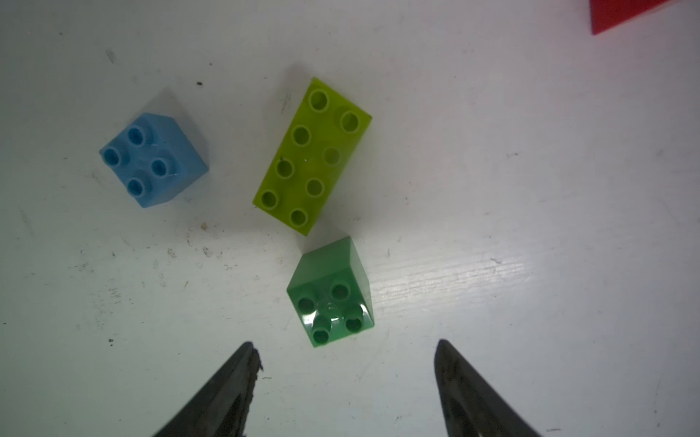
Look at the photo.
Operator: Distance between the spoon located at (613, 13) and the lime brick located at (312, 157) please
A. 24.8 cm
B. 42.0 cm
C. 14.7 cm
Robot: C
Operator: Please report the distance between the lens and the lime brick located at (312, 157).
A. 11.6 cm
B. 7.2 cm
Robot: A
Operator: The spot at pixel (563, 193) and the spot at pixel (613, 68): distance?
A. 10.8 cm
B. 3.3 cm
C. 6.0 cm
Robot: C
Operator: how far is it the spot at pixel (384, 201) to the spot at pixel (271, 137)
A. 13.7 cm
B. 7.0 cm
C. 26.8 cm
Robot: B
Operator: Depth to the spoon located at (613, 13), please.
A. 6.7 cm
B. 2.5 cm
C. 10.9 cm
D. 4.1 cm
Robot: C
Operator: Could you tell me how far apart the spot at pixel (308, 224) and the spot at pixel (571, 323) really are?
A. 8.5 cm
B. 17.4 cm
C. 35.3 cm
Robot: B
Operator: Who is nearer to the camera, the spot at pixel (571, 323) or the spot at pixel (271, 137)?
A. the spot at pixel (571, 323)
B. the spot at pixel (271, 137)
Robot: B
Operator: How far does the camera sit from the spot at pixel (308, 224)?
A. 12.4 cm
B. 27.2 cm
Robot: A
